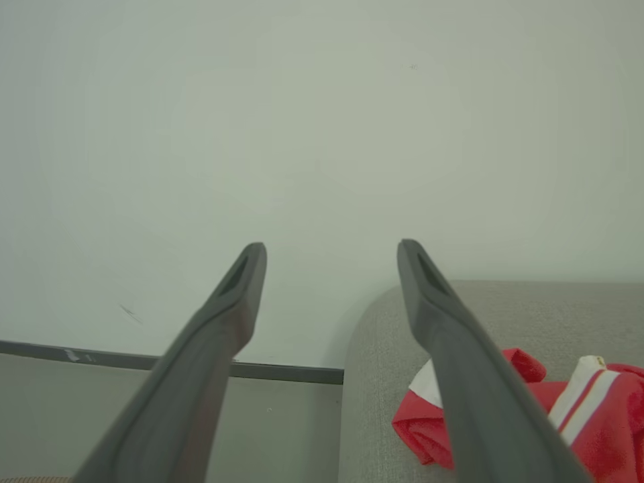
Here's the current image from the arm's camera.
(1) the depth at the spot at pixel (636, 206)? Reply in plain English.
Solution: Around 14.5 inches.
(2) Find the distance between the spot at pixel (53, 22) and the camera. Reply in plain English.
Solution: 14.6 inches, roughly.
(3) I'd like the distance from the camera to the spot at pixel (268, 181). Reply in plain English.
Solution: It's roughly 17.5 inches from the lens.
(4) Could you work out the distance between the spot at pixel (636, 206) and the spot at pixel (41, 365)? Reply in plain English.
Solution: About 43.4 inches.
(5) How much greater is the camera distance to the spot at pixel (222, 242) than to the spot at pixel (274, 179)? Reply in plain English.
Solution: The gap is 3.2 inches.
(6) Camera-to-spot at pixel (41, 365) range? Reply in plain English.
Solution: Looks like 28.1 inches.
